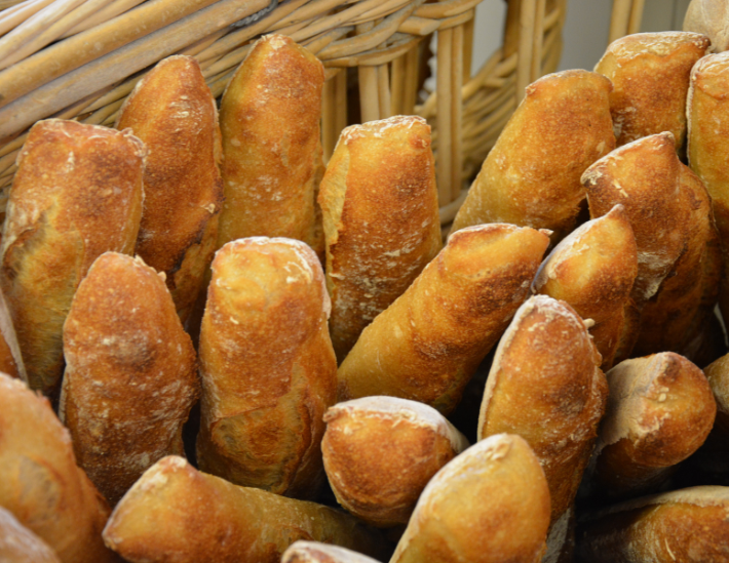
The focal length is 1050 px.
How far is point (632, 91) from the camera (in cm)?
64.6
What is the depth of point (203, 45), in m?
0.634
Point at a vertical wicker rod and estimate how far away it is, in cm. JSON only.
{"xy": [444, 115], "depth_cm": 76.2}
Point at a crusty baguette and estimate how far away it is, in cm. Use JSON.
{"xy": [178, 174], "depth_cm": 60.0}
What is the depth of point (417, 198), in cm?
60.7
